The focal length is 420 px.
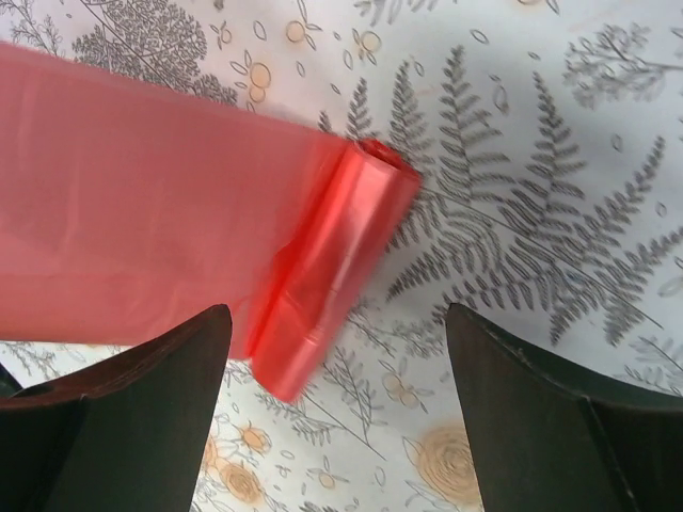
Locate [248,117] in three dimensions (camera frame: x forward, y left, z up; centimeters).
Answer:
(15.1, 3.4, 5.2)

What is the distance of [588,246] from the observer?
146 millimetres

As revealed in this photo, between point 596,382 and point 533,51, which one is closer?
point 596,382

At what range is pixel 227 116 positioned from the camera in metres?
0.15

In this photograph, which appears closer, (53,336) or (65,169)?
(65,169)

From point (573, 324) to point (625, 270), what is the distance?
2.6 centimetres

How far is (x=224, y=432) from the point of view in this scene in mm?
252

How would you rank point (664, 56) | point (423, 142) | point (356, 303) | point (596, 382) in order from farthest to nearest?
point (356, 303) > point (423, 142) > point (664, 56) > point (596, 382)

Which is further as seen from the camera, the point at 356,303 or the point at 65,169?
the point at 356,303

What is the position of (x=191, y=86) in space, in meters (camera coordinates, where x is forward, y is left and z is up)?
(0.200, 0.072, 0.083)

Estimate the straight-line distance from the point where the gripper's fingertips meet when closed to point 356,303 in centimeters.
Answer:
4.2

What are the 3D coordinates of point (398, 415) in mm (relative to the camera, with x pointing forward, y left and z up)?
(196, -27, -73)

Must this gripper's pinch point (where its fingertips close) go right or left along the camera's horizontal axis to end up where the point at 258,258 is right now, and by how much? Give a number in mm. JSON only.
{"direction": "left", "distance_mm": 33}

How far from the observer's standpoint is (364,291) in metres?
0.19

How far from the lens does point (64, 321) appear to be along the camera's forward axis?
0.524ft

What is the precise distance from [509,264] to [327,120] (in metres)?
0.09

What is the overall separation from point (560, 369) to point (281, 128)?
0.393 ft

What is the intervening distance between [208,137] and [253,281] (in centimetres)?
6.2

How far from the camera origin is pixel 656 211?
0.14m

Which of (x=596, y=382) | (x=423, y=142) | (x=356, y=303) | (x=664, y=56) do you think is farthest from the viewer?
(x=356, y=303)

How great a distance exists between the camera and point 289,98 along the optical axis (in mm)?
180

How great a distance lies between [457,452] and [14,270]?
0.19 metres

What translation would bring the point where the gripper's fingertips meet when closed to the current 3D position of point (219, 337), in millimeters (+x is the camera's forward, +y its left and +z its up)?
(-13, 38, -6)

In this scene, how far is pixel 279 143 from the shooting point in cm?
15.6

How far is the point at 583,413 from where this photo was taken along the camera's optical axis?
0.217 ft

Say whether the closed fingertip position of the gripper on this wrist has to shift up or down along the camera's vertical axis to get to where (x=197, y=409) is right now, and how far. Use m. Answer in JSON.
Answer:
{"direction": "down", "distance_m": 0.022}

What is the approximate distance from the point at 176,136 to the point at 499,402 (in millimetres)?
131
